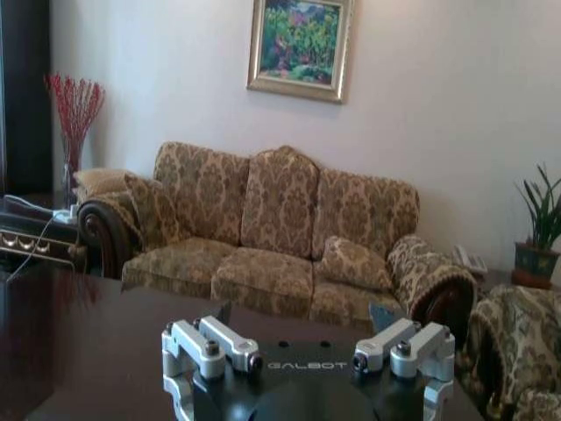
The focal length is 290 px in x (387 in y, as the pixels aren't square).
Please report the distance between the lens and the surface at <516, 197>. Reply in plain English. The distance from the camera to the surface at <516, 197> is 2281 mm.
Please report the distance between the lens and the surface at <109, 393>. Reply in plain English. The distance from the camera to the surface at <109, 393> is 689 mm.
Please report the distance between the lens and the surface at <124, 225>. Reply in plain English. The distance from the camera to the surface at <124, 225> is 1673 mm.
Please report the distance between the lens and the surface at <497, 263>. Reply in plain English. The distance from the camera to the surface at <497, 263> is 2331 mm.
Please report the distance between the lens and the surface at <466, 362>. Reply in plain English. The distance from the camera to the surface at <466, 362> is 1476 mm.
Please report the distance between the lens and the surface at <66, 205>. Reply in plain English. The distance from the camera to the surface at <66, 205> is 2291 mm.
